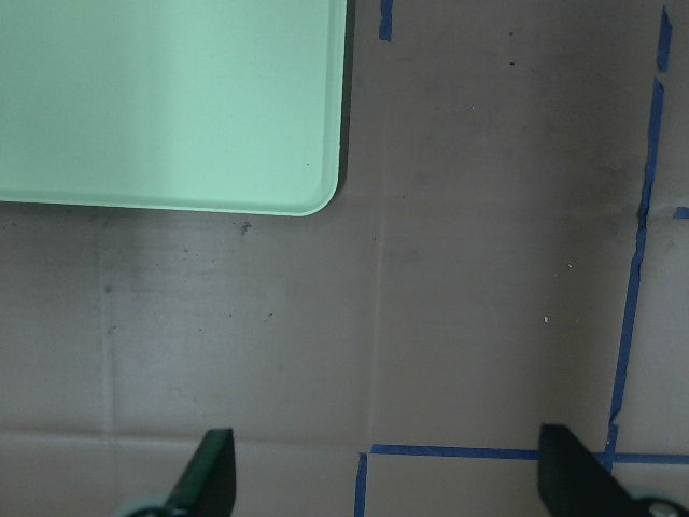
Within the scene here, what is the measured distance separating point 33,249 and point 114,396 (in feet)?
0.498

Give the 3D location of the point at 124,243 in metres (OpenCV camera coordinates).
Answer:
(-0.196, -0.014, 0.441)

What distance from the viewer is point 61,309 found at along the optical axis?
1.479ft

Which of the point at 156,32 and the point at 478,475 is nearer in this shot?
the point at 156,32

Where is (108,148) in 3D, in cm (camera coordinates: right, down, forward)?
(-20.2, -9.6, 42.5)

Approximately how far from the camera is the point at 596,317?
1.491ft

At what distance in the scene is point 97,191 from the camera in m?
0.432

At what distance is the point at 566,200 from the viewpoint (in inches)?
17.16

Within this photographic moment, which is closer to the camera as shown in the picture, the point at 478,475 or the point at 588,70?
the point at 588,70

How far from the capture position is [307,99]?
0.419 metres

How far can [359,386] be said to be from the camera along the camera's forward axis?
1.527 ft

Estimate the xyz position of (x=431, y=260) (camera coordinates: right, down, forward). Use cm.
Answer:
(7.6, 0.0, 44.5)

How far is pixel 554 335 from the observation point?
0.458 metres

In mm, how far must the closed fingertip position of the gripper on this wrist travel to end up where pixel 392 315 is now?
295

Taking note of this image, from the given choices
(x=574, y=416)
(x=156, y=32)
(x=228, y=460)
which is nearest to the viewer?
(x=228, y=460)

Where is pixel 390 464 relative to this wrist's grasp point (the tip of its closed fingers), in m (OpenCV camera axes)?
(0.030, 0.139, 0.320)

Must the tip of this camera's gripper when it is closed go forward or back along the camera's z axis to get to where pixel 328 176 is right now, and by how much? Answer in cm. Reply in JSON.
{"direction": "forward", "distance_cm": 26.9}

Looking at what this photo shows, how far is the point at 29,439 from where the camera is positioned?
472 mm

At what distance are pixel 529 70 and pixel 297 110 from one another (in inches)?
7.72

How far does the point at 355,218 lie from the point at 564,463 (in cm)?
32.6

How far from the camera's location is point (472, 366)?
1.518 ft

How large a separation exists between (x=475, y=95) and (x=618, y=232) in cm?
17.6

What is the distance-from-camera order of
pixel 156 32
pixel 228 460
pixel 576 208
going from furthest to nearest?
pixel 576 208 → pixel 156 32 → pixel 228 460

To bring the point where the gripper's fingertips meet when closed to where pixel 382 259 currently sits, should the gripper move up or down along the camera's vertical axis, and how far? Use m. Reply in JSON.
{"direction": "up", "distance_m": 0.059}

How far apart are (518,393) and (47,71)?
499mm

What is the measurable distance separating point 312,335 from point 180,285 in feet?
0.416

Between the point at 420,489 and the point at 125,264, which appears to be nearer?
the point at 125,264
